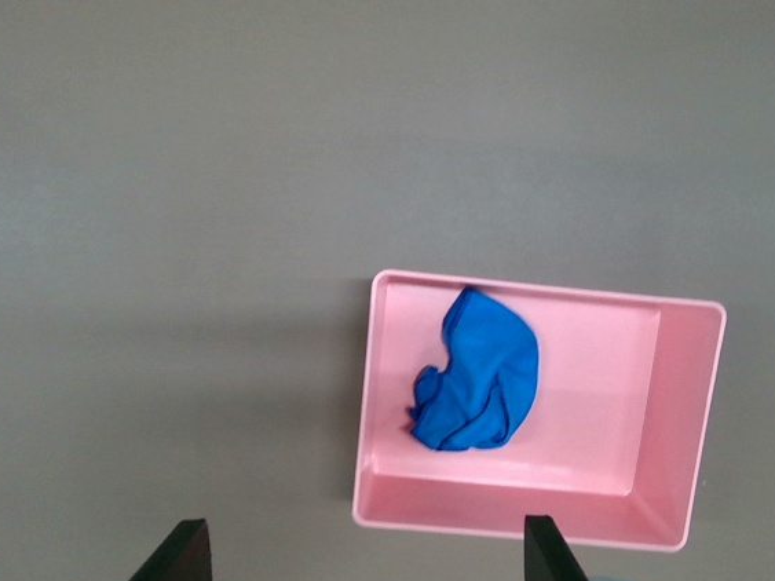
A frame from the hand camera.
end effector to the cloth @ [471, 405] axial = 37 cm.
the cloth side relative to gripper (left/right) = Right.
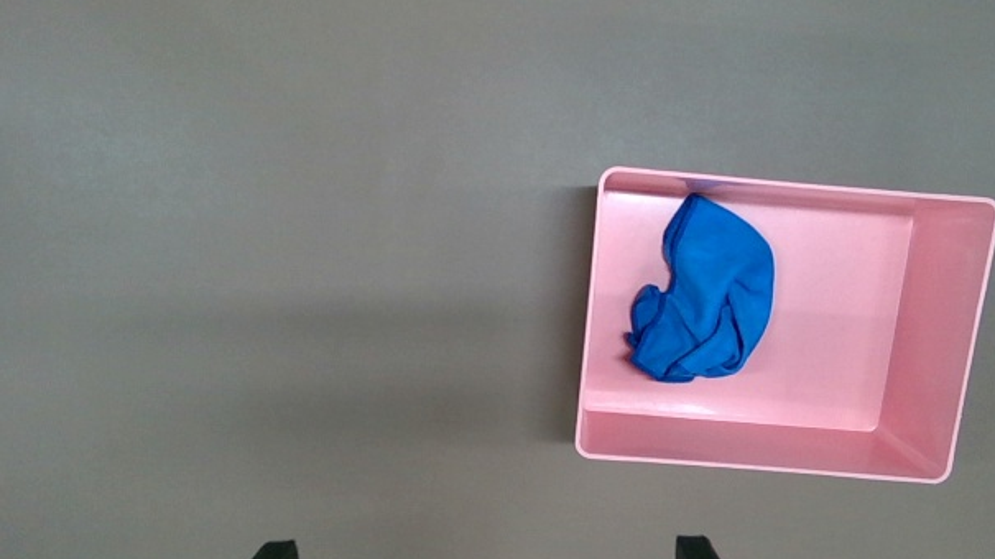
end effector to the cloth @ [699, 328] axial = 41 cm.
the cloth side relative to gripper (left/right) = Right.
